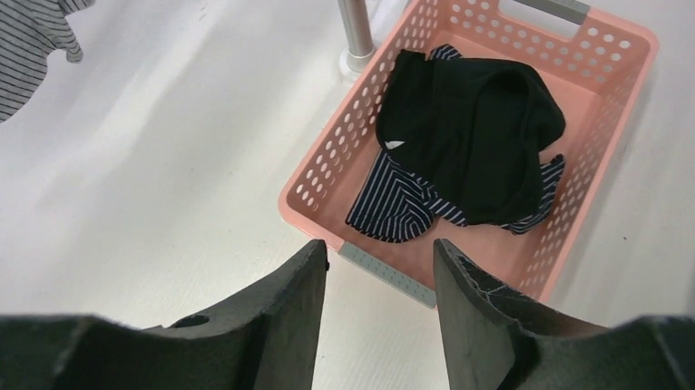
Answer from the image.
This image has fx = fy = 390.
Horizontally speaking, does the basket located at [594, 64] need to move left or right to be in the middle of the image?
left
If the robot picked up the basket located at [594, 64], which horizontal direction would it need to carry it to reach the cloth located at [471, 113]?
left
